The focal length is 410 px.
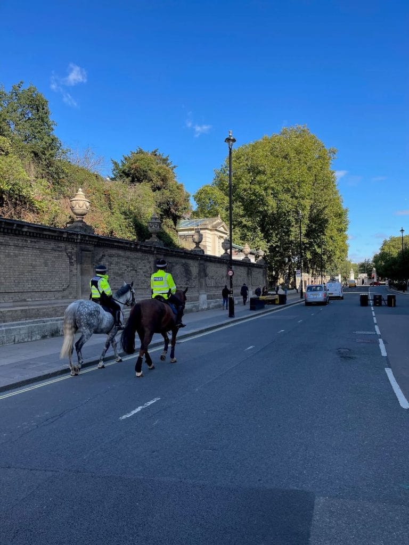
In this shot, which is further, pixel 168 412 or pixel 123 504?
pixel 168 412

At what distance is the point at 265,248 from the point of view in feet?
149

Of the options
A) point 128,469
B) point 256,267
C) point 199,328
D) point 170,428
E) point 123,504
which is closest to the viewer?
point 123,504

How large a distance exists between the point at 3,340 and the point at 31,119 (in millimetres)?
23683

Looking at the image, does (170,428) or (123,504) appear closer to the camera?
(123,504)

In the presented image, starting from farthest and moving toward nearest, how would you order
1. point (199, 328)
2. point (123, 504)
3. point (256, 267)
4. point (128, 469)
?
1. point (256, 267)
2. point (199, 328)
3. point (128, 469)
4. point (123, 504)

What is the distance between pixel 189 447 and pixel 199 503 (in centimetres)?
125

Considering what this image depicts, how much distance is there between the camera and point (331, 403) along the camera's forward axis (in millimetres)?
6434

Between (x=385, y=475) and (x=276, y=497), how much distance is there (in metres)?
1.22

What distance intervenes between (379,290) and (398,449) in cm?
8015

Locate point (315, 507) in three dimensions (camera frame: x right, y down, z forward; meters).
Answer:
(0.92, 1.97, 3.45)

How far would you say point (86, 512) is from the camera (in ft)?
11.2

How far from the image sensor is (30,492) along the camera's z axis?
3.78m

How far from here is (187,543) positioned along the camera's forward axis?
9.76 feet

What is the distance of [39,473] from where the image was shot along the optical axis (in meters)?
4.16

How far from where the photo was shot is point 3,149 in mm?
22297

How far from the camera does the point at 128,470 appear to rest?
416 centimetres

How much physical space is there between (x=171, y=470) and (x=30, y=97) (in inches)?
1276

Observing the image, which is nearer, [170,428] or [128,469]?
[128,469]

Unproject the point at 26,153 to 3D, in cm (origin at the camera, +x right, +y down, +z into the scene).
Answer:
(-1192, -797, 2756)

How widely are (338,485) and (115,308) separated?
7.07m

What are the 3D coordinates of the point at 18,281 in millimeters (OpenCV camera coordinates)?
(-5870, 278, 13023)

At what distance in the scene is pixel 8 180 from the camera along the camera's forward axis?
20.3 metres
